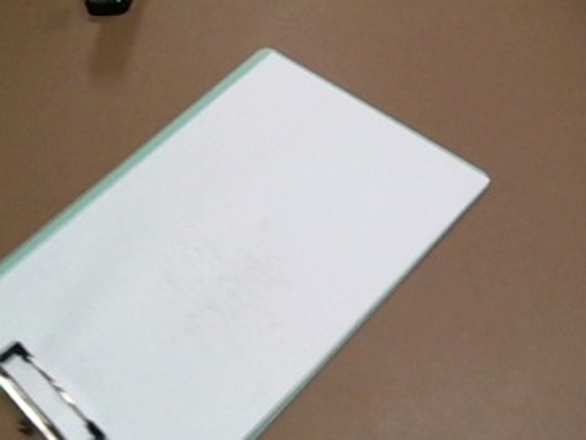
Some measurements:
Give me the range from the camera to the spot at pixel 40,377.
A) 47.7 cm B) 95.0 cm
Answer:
A) 47.7 cm
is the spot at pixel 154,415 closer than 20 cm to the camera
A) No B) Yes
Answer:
A) No
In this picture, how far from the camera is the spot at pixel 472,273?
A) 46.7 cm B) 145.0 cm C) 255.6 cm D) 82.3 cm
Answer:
A) 46.7 cm
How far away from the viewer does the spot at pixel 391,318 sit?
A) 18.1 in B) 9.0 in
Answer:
A) 18.1 in
